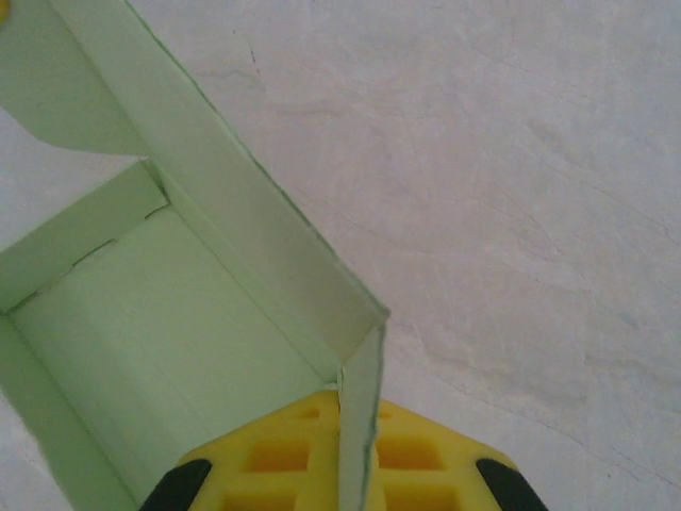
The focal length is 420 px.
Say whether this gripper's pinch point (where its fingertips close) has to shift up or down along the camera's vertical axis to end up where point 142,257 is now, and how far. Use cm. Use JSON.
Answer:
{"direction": "up", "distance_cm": 3.5}

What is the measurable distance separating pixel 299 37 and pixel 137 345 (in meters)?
0.212

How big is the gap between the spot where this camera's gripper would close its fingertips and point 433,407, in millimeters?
146

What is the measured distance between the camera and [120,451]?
0.204 metres

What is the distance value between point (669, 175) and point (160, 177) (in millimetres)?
302

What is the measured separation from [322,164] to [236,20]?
0.117 m

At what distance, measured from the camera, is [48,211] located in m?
0.240

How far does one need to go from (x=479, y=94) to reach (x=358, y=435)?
25.3 centimetres

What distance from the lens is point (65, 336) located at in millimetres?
217

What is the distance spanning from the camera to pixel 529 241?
9.62 inches

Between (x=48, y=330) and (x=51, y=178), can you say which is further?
(x=51, y=178)

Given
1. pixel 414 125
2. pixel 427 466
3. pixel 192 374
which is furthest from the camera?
pixel 414 125

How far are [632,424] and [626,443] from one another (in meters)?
0.011

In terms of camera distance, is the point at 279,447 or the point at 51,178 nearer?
the point at 279,447

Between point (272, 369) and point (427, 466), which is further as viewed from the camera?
point (272, 369)

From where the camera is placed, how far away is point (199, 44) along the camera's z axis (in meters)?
0.267

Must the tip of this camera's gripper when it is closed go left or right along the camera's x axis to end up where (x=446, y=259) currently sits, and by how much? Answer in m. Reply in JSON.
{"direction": "right", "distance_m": 0.062}

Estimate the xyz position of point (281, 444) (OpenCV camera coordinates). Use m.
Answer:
(-0.009, 0.032, 0.072)

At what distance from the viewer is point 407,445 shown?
0.235 ft

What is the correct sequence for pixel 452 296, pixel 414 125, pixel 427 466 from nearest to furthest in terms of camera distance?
pixel 427 466 → pixel 452 296 → pixel 414 125

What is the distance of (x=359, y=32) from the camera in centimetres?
27.3

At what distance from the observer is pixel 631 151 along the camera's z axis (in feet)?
0.851

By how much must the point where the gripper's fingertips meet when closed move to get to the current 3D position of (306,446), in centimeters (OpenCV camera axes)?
(-0.6, -0.3, -2.2)

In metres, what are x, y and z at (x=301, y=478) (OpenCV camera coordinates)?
(-0.005, 0.032, 0.060)

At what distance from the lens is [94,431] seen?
0.674 ft

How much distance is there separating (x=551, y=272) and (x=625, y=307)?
0.150 feet

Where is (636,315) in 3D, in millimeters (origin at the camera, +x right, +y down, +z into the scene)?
(172, 33, 236)
